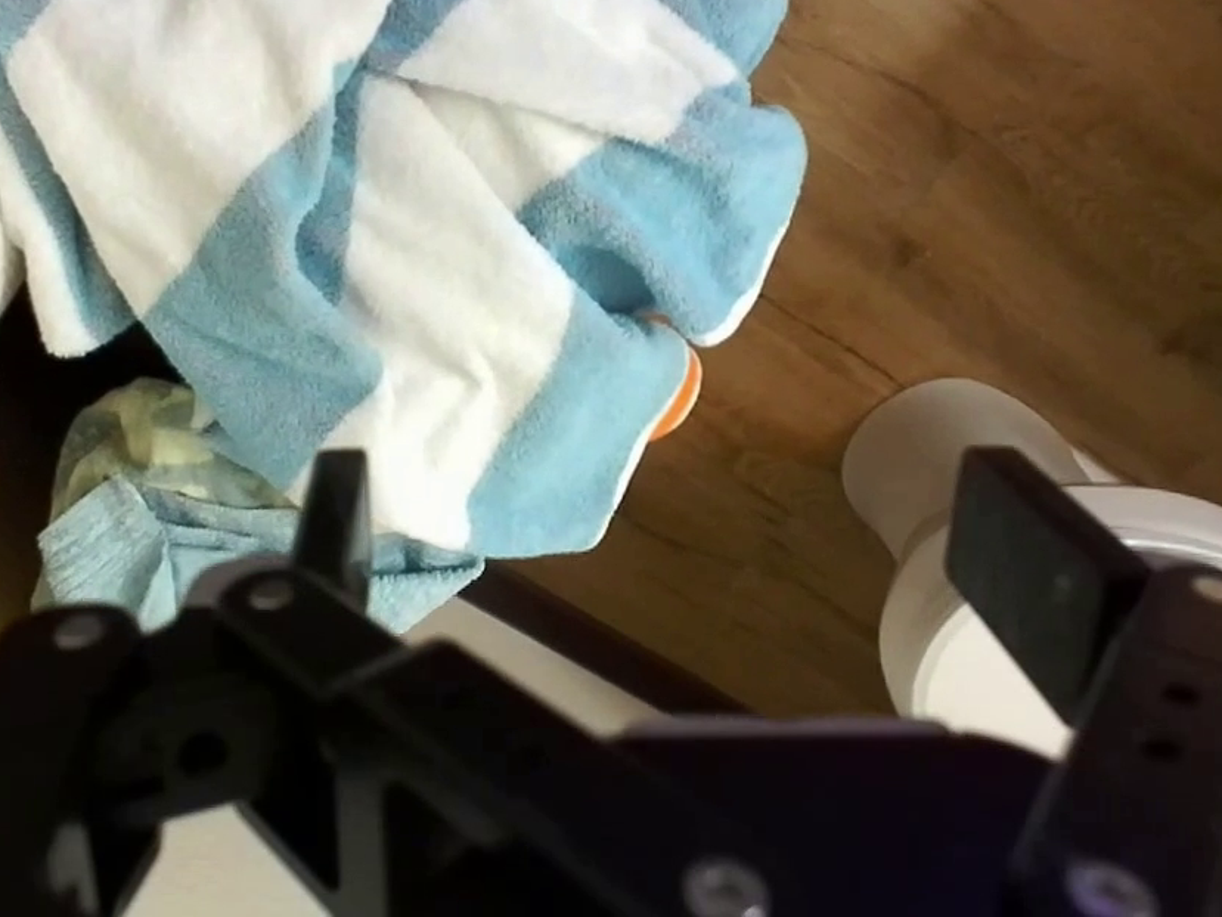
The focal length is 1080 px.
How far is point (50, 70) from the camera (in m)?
0.419
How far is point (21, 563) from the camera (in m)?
0.672
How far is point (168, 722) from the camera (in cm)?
11.1
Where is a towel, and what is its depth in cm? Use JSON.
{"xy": [390, 154], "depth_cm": 45.0}
